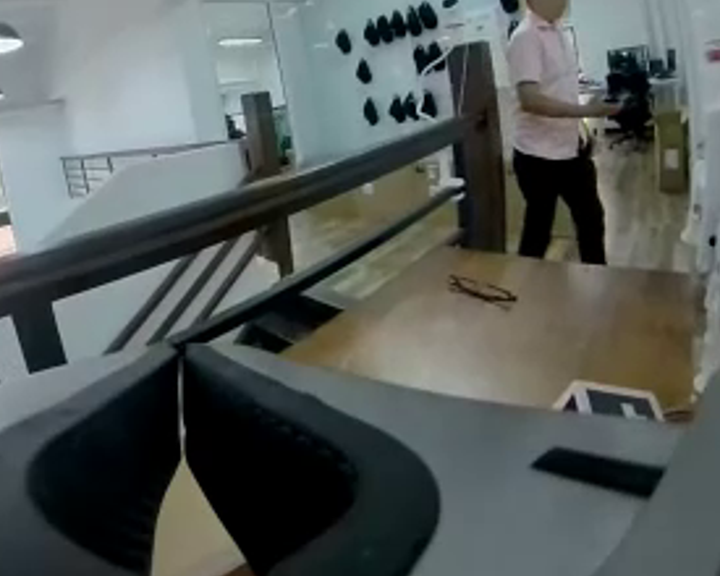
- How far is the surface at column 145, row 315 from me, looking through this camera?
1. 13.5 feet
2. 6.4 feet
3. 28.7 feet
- 2
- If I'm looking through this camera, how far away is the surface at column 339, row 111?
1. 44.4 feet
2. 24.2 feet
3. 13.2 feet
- 3
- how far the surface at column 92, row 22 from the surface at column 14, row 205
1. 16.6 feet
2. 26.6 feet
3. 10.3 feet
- 3
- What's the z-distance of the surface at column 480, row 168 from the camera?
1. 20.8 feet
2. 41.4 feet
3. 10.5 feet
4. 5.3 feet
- 4
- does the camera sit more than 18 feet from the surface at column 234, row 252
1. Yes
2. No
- 2
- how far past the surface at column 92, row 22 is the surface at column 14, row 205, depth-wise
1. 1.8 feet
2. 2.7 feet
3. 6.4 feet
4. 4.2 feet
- 4
